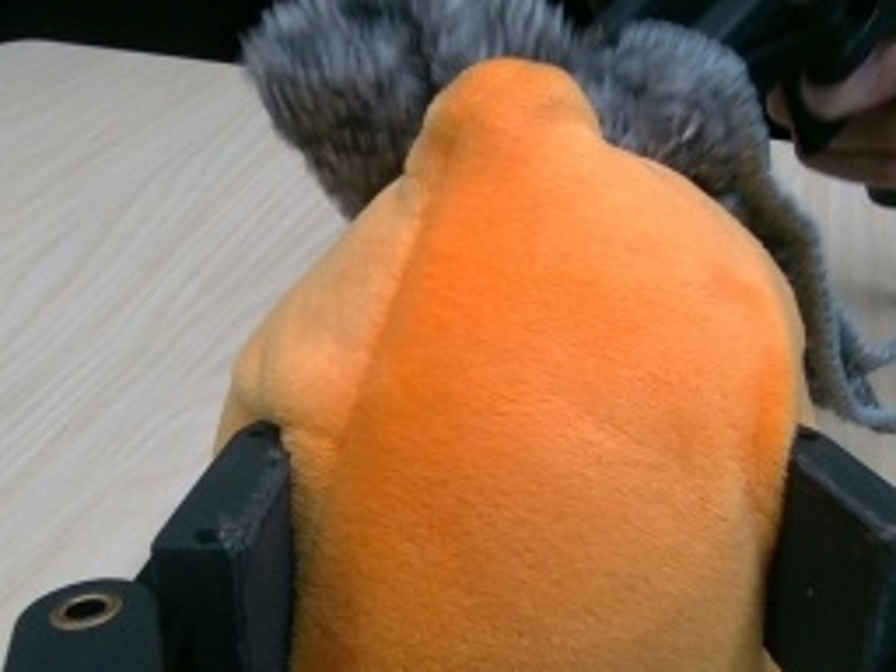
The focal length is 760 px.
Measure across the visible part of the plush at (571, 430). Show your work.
Physical size ≈ 6.7 cm
Endpoints: (229, 401), (787, 449)
Apparent size = √((787 − 229)² + (449 − 401)²) = 560 px
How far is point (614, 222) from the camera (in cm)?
8.6
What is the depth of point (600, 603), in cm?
7.7
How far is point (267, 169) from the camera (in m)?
0.391
